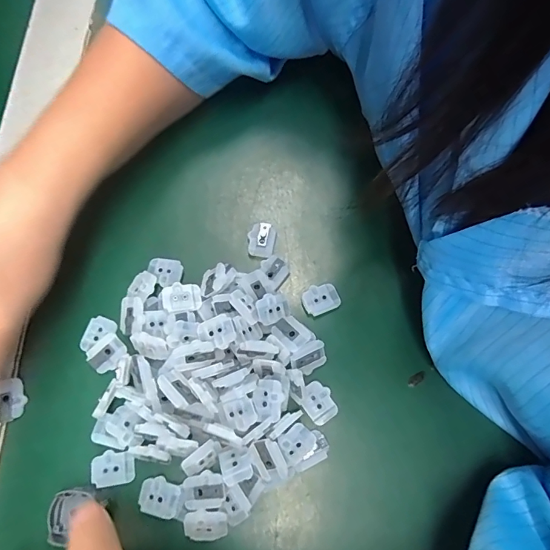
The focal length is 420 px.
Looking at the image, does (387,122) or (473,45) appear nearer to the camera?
(473,45)

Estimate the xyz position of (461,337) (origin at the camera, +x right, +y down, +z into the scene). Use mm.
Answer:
(91, 30, 203)

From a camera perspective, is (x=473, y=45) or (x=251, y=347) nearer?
(x=473, y=45)

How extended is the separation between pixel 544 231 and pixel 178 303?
17.6cm

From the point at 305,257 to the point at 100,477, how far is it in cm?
16.6

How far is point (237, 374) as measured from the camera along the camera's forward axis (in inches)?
8.61

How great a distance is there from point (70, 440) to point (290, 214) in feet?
0.606

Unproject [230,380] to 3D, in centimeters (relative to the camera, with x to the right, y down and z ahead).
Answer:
(-2.3, 5.5, 21.9)

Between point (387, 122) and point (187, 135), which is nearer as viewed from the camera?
point (387, 122)

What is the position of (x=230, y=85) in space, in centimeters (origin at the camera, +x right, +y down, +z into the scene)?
(-3.0, -13.0, 28.6)

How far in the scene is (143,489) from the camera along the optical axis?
0.217 m

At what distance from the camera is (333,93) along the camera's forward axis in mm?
292

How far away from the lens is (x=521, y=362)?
17.7 cm

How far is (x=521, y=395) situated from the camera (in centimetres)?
17.8

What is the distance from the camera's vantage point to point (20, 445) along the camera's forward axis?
0.748 ft

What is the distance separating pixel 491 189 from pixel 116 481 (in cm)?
22.9

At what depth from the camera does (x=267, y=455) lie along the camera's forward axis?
0.210m

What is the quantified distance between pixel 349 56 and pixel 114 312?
0.690 feet

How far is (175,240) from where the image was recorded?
26.4 centimetres

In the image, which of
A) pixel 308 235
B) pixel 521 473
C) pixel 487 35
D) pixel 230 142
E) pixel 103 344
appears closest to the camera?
pixel 487 35

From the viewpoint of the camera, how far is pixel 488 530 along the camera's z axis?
0.179 meters

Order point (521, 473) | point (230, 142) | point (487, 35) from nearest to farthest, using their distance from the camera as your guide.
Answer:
1. point (487, 35)
2. point (521, 473)
3. point (230, 142)

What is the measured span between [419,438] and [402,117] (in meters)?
0.173
